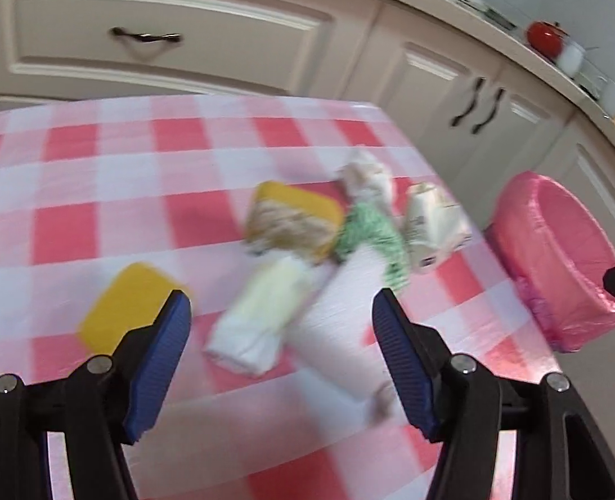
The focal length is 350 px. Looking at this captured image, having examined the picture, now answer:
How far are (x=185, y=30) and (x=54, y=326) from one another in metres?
0.50

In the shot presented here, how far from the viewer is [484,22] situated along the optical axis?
45.1 centimetres

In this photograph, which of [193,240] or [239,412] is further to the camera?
[193,240]

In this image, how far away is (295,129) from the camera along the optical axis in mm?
393

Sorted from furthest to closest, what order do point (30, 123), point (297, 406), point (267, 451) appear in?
1. point (30, 123)
2. point (297, 406)
3. point (267, 451)

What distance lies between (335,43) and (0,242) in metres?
0.56

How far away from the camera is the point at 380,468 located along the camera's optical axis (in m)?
0.20

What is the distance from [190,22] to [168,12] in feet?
0.14

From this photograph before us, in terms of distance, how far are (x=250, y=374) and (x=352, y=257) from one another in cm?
10.3

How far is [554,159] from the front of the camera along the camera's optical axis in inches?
28.41

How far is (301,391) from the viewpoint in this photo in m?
0.22

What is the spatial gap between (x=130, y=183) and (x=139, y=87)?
1.275ft

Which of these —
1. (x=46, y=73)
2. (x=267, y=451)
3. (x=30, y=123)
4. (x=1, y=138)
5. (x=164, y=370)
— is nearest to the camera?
(x=164, y=370)

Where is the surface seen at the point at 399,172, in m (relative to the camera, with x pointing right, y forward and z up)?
(0.114, 0.412, 0.093)

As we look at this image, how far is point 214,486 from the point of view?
0.542 feet

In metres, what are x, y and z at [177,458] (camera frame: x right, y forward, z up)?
(-0.073, 0.168, -0.125)

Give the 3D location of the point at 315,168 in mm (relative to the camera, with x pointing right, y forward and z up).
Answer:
(9, 361, 86)

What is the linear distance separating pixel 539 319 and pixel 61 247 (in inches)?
19.12

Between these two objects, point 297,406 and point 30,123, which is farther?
point 30,123

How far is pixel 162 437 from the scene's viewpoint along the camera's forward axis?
17.2 centimetres

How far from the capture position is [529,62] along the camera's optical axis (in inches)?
20.20

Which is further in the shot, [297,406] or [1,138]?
[1,138]

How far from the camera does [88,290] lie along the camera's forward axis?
205 millimetres
